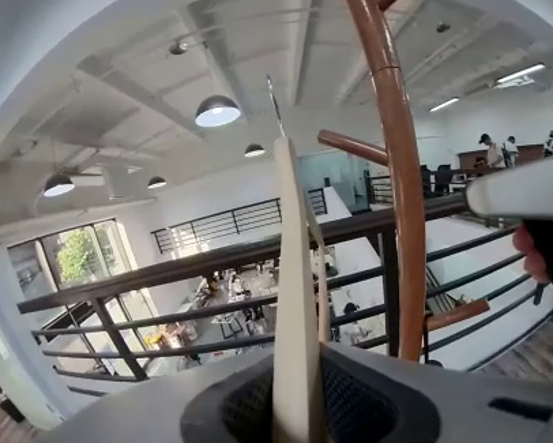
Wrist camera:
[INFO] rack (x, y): (398, 169)
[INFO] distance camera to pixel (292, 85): 448 cm
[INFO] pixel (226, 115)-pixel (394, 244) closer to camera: pixel (394, 244)
